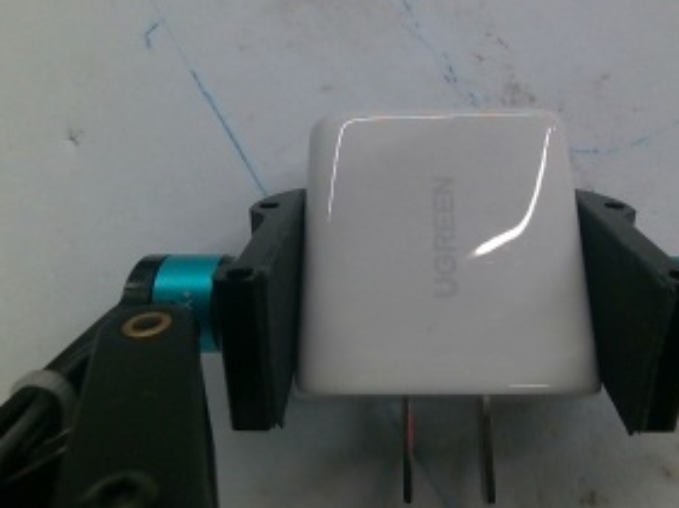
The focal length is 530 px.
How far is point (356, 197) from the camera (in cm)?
8.6
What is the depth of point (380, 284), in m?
0.081
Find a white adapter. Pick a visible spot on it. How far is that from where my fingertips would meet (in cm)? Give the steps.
Where the fingertips would meet: pixel (434, 259), depth ≈ 11.4 cm
White adapter: pixel (448, 291), depth ≈ 8.0 cm
Forward = object depth - fingertip depth = 8.0 - 11.4 = -3.4 cm
Right of the fingertips ≈ -0.1 cm
Down from the fingertips ≈ 0.3 cm
Distance = √(forward² + right² + down²) = √((-3.4)² + (-0.1)² + 0.3²) = 3.4 cm
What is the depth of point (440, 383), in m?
0.077
